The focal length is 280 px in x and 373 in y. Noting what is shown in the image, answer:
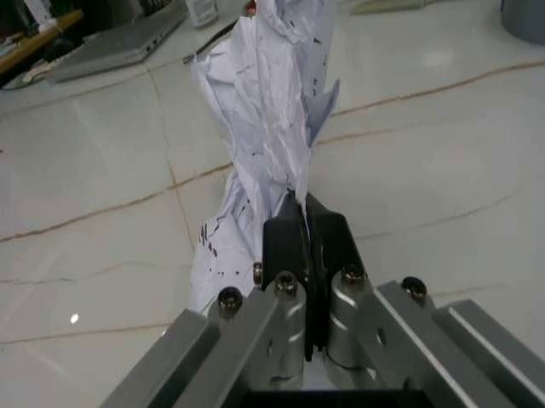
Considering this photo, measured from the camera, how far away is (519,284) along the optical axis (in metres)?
0.133

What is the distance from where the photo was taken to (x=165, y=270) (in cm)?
20.7

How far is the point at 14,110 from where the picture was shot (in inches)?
24.13

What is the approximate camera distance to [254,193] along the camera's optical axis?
0.146 meters

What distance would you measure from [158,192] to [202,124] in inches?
3.31

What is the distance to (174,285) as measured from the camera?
0.196 m

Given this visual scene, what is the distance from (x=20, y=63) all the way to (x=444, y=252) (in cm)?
184.8

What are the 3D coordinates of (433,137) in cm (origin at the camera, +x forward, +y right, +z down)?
(20.3, 12.1, -3.9)

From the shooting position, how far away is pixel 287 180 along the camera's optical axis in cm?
13.8

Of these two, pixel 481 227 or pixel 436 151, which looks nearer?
pixel 481 227

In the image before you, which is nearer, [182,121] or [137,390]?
[137,390]

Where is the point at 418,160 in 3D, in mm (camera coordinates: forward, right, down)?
(195, 105, -25)

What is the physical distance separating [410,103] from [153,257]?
0.233 meters

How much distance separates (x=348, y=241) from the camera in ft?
0.346

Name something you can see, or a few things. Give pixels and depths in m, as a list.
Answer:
- crumpled white paper [264,93]: 0.139 m

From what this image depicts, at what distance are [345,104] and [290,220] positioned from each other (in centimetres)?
17.2

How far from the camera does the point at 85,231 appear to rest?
0.267 metres

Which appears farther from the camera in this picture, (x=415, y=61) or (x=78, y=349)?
(x=415, y=61)
